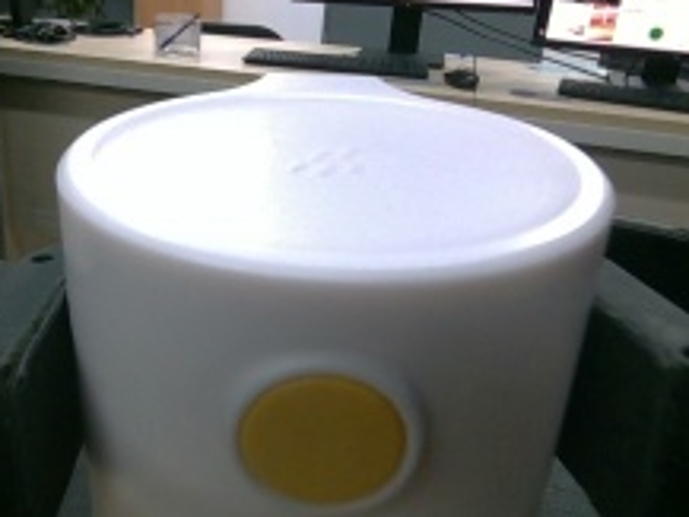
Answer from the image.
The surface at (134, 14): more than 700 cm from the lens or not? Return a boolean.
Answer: False
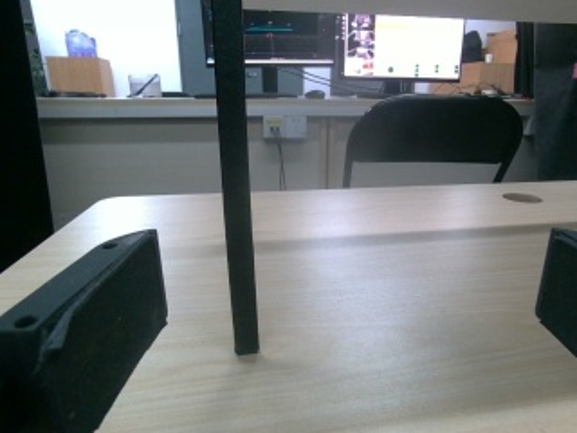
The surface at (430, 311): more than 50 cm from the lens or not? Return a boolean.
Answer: False
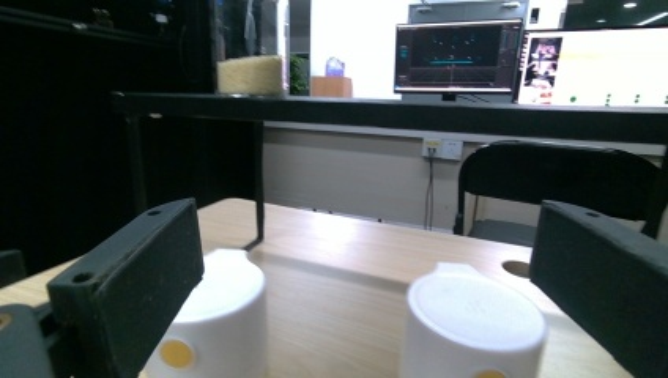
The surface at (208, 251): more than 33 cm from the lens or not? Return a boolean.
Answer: True
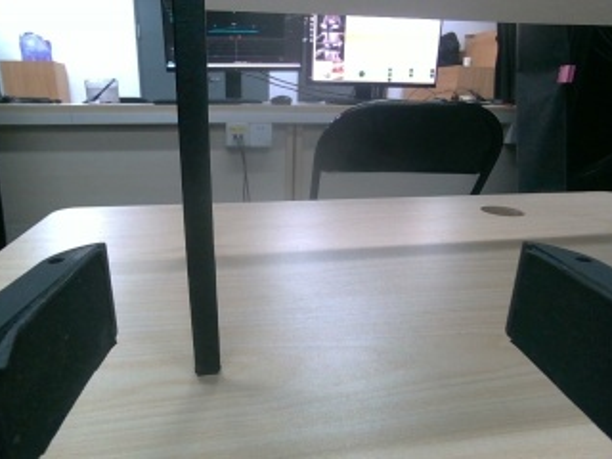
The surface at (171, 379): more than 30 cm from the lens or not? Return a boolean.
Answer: False
